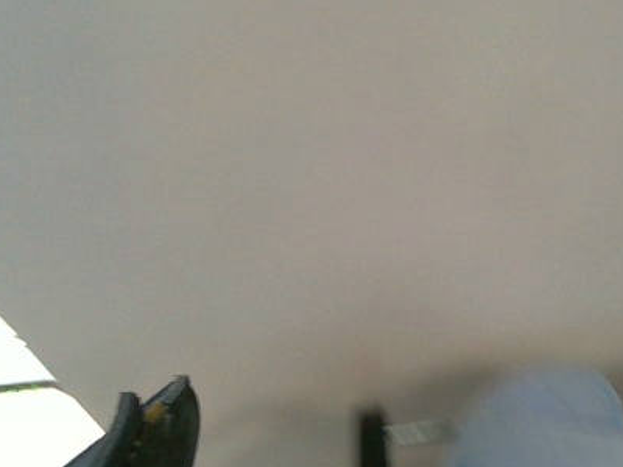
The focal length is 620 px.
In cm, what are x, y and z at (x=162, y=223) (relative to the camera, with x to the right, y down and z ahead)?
(-7.2, -0.5, 31.3)

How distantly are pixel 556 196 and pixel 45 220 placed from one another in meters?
0.248

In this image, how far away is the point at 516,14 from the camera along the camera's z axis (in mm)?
231

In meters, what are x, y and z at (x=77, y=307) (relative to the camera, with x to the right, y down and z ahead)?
(-0.130, 0.042, 0.360)

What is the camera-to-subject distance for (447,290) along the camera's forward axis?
33.6cm

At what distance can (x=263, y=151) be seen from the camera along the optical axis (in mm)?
279

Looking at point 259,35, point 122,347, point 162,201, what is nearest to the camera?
point 259,35

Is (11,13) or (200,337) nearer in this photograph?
(11,13)

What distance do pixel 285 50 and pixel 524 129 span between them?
10.6cm

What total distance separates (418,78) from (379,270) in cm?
11.2

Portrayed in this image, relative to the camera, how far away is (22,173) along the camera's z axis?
29.7cm

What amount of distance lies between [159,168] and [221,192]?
0.029 meters

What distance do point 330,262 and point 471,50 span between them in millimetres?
131

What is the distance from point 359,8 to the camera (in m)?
0.232

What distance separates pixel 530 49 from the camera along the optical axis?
0.787 feet

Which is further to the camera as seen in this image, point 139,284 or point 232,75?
point 139,284

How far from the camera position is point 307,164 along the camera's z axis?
282mm

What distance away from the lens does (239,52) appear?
9.74 inches

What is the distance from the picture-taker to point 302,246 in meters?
0.318

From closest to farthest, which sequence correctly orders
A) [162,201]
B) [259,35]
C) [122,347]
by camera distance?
[259,35] → [162,201] → [122,347]

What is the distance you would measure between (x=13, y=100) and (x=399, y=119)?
159 millimetres

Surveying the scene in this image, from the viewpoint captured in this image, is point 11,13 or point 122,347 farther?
point 122,347

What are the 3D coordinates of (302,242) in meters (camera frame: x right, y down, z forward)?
(-0.004, 0.005, 0.316)
